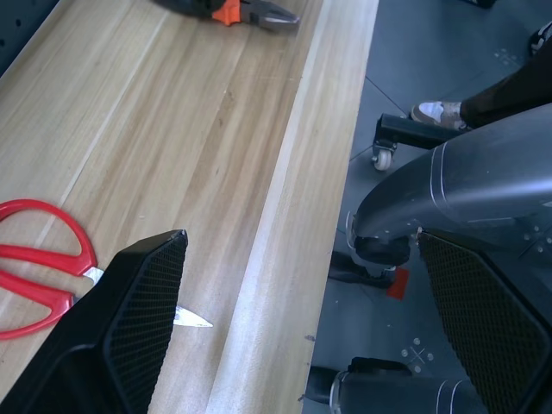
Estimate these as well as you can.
The surface at (77, 49) and the surface at (213, 159): distance? (in millimetres) No need to be exact. Return JSON.
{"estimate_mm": 163}
Depth check: which is nearer the camera, the surface at (305, 137) or the surface at (471, 177)? Return JSON.
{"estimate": "surface at (305, 137)"}
The surface at (257, 99) — depth? (in millimetres) No need to be exact. Return JSON.
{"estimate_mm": 281}
Please identify which of the surface at (402, 346) and the surface at (213, 159) is nearest the camera. Return JSON.
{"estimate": "surface at (213, 159)"}
